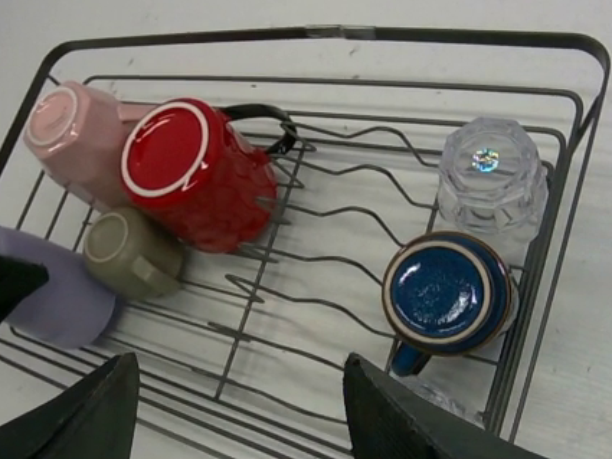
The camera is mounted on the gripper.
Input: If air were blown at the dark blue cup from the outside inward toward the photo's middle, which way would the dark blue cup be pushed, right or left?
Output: Left
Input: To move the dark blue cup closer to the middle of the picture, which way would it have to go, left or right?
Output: Left
